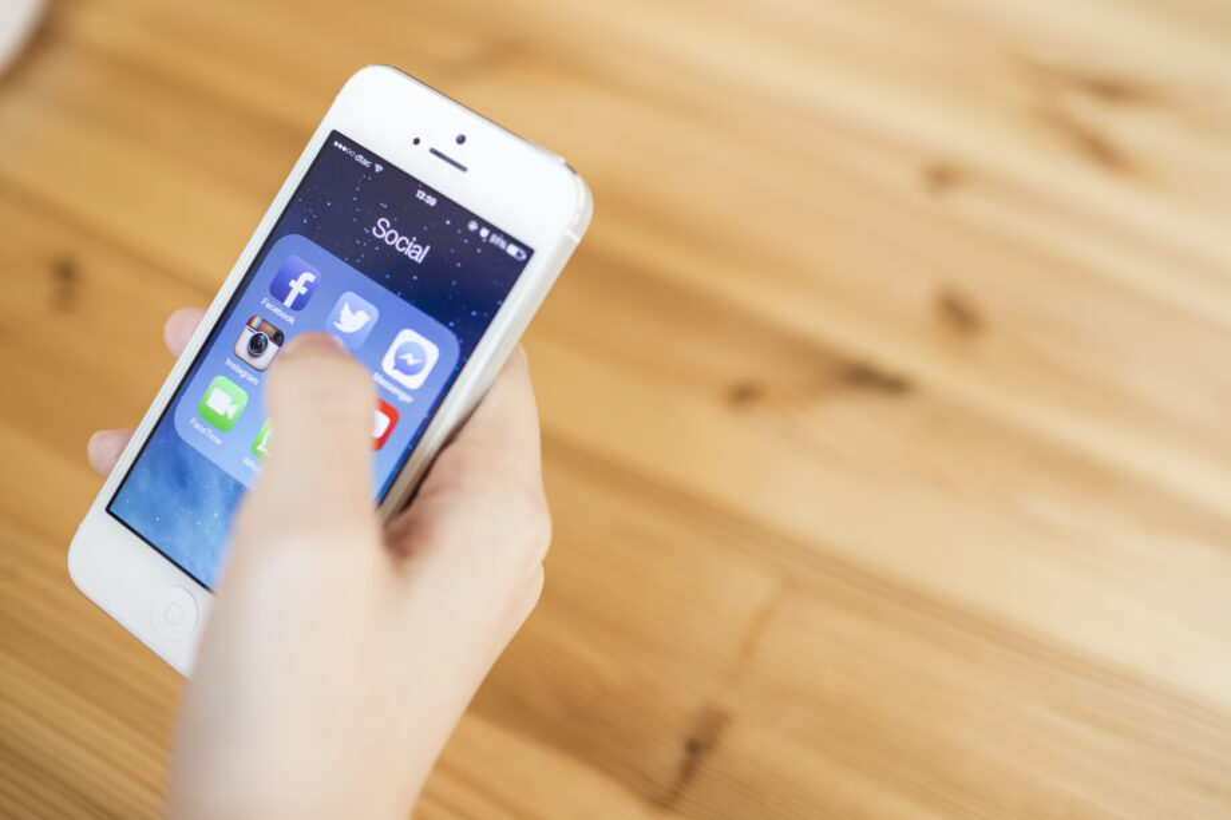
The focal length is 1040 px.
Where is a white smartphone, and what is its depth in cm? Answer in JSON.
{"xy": [368, 280], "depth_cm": 21.0}
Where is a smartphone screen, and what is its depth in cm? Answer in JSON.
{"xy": [344, 292], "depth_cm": 21.2}
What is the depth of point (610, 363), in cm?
25.3
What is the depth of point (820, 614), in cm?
23.7
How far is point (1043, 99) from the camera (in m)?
0.266
